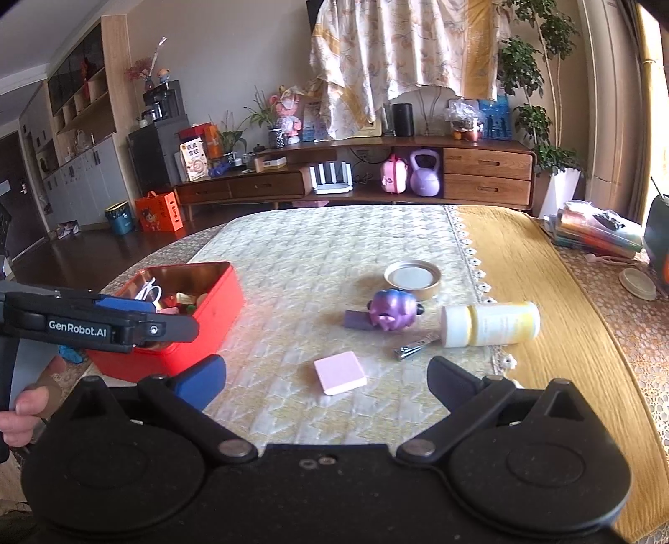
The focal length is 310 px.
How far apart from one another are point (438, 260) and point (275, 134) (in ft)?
5.70

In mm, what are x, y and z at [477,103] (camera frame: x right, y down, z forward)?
(881, -1081, 1462)

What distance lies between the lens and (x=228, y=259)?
56.6 centimetres

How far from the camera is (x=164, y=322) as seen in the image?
0.608ft

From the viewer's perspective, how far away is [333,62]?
1.50 m

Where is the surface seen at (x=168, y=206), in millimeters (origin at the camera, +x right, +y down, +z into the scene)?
(-1248, -615, 2143)

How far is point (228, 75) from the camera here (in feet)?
6.09

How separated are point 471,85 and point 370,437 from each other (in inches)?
72.86

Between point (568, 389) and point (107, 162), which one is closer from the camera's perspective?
point (568, 389)

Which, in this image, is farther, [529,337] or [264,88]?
[264,88]

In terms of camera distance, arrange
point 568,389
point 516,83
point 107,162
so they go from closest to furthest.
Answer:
point 568,389, point 516,83, point 107,162

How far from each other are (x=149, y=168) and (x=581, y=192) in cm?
314.7

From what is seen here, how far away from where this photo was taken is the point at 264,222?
0.67 meters

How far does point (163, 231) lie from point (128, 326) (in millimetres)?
2525

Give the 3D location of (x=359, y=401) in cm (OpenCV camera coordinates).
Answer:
(2.9, 10.7, 27.3)

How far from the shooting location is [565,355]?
26.6 cm

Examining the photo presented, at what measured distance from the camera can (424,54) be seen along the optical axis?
1.34m

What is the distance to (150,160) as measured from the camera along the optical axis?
2.13 meters

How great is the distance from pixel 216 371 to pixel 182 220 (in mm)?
2578

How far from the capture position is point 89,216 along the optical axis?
2.92 meters

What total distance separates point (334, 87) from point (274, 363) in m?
1.78

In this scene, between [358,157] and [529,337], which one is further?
[358,157]

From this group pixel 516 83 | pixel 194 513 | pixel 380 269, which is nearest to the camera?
pixel 194 513
